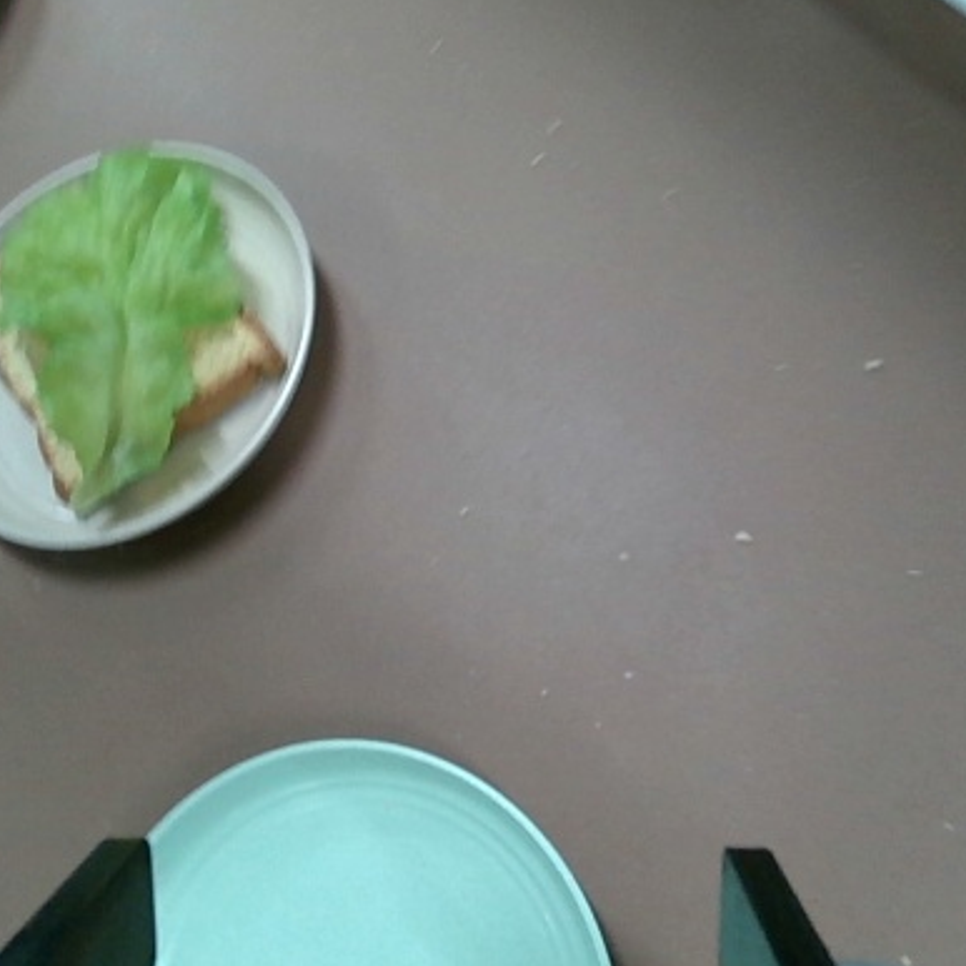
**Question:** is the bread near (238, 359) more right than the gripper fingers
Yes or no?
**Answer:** No.

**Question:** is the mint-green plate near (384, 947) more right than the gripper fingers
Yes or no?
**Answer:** No.

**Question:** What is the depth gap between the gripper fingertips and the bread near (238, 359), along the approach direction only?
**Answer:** 10.7 in.

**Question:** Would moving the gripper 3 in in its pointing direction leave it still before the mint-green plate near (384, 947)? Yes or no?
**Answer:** Yes.

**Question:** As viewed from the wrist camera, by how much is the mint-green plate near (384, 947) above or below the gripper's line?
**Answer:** Down by 4.6 in.

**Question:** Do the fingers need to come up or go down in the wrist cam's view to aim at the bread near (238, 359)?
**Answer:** Up.

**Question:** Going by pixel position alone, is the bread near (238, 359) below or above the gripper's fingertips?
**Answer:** Above.

